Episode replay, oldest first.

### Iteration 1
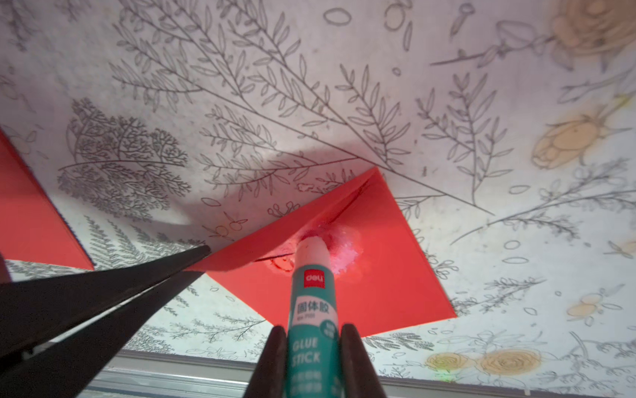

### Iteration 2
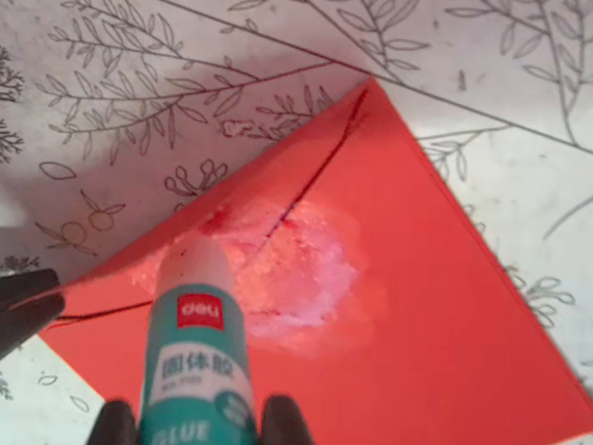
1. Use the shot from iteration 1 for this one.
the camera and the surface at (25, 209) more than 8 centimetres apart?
Yes.
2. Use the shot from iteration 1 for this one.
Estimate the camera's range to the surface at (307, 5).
About 7.7 centimetres.

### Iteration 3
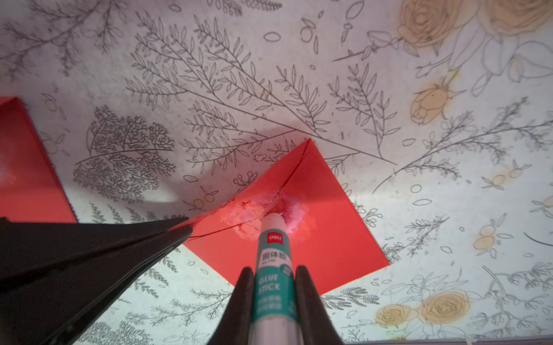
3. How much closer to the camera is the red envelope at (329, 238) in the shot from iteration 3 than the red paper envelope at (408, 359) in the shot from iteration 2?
2.8 centimetres.
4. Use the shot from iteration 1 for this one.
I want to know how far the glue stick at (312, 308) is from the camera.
About 9.0 centimetres.
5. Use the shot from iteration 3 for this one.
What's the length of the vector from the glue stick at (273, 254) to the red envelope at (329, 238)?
About 7.2 centimetres.
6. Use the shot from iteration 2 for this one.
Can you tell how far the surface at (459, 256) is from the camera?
About 15.5 centimetres.
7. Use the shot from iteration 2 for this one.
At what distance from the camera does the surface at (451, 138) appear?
About 13.6 centimetres.
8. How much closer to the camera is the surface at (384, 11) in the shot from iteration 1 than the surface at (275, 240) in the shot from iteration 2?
7.2 centimetres.
